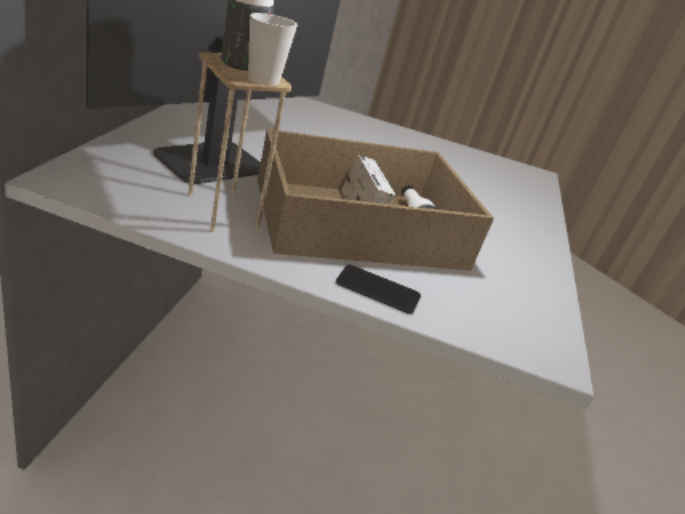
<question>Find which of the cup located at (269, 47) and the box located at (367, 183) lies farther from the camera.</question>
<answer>The box sits farther back.</answer>
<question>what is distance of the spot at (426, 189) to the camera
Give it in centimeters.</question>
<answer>Somewhere near 139 centimetres.</answer>
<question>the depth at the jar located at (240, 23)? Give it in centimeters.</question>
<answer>It's 95 centimetres away.</answer>
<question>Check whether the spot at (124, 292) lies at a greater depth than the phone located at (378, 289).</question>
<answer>Yes.</answer>
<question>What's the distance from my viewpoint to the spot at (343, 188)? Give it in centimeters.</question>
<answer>Its depth is about 133 centimetres.</answer>
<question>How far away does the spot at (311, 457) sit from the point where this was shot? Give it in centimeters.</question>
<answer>Roughly 174 centimetres from the viewpoint.</answer>
